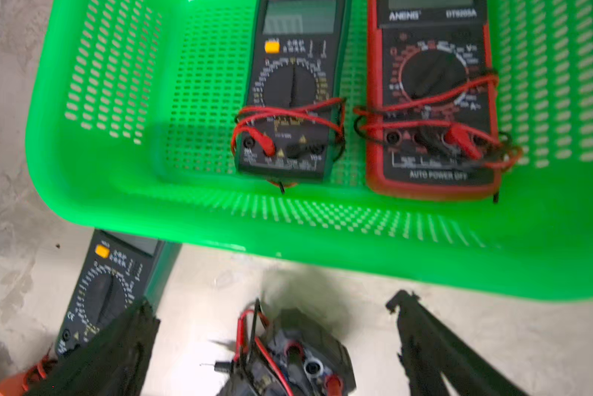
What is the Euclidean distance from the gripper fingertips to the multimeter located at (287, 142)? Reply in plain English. It's 13.0 cm.
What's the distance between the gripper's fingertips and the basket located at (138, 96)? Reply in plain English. The fingertips are 24.5 cm from the basket.
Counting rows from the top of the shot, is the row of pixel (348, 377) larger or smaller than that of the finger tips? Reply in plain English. The row number is larger for pixel (348, 377).
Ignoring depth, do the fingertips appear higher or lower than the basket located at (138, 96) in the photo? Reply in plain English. In the photo, the fingertips appear lower than the basket located at (138, 96).
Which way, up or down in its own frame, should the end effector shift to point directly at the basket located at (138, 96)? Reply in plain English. It's up in the gripper's frame.
